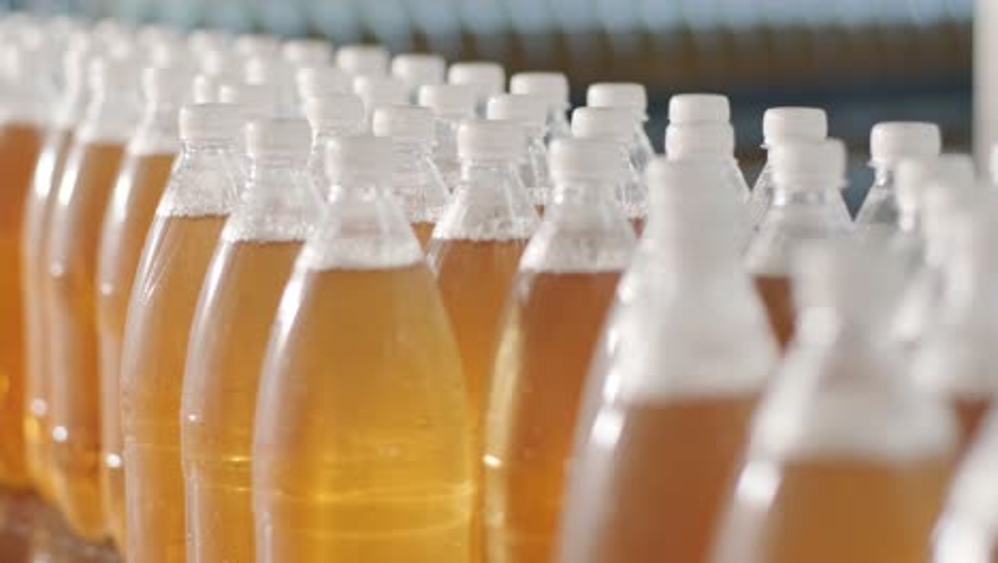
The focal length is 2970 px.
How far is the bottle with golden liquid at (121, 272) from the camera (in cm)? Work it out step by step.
Opposite edges: (173, 64), (105, 523)
True size ≈ 28.2 cm
Apparent size = √((173 - 105)² + (523 - 64)²) = 464 px
Depth = focal length · true size / apparent size = 2970 · 28.2 / 464 = 180.5 cm
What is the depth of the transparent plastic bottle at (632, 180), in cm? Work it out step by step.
Opposite edges: (574, 109), (645, 218)
True size ≈ 6.2 cm
Apparent size = √((645 - 574)² + (218 - 109)²) = 130 px
Depth = focal length · true size / apparent size = 2970 · 6.2 / 130 = 141.6 cm
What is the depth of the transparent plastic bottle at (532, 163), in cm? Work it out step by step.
Opposite edges: (490, 98), (547, 204)
True size ≈ 6.3 cm
Apparent size = √((547 - 490)² + (204 - 98)²) = 120 px
Depth = focal length · true size / apparent size = 2970 · 6.3 / 120 = 155.9 cm
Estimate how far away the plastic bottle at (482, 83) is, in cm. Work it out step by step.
Opposite edges: (448, 81), (505, 81)
True size ≈ 3.4 cm
Apparent size = 505 - 448 = 57 px
Depth = focal length · true size / apparent size = 2970 · 3.4 / 57 = 177.2 cm
